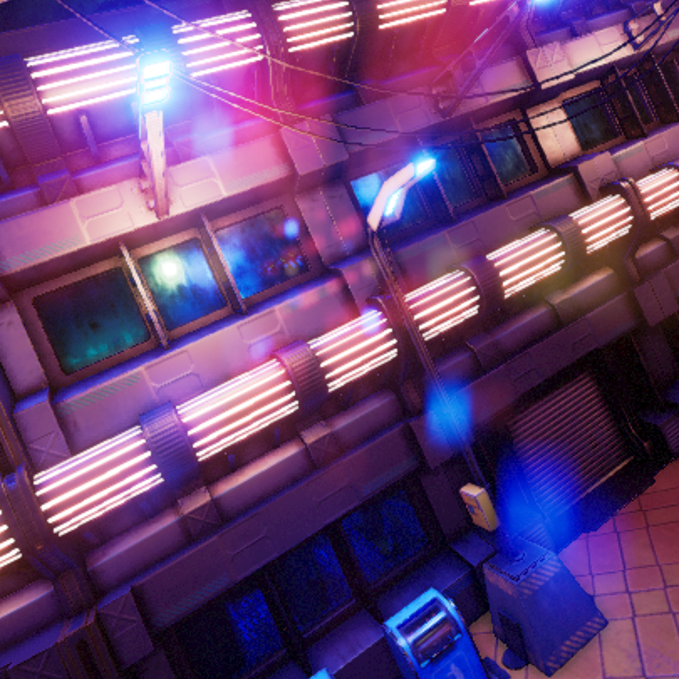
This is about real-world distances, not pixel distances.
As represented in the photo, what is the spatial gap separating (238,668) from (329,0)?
958cm

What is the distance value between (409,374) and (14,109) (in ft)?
20.6

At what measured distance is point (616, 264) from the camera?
10056 millimetres

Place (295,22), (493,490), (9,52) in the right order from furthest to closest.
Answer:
(493,490) → (295,22) → (9,52)

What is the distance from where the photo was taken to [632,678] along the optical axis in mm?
6604

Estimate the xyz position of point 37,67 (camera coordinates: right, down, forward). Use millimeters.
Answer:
(-3681, -3315, 6039)

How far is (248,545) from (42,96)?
20.4ft

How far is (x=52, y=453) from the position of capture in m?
6.43

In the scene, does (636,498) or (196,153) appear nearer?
(196,153)

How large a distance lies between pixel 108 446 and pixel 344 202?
4874mm

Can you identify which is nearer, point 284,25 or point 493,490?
point 284,25

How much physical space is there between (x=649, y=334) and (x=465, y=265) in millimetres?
4824

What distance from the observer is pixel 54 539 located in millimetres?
6062

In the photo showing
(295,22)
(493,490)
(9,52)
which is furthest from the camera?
(493,490)

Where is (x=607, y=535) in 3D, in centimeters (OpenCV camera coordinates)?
(414, 295, 894)

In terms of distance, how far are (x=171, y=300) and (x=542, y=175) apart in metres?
7.17

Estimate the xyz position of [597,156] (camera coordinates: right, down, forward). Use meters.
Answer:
(4.73, -3.40, 9.61)

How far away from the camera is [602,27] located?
34.2 ft

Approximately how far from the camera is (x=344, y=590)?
28.0 ft

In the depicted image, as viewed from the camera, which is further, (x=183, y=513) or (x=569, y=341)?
(x=569, y=341)

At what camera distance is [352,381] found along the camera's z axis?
7.93 m

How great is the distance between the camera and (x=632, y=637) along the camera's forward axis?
7.07m

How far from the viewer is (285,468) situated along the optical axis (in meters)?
7.84
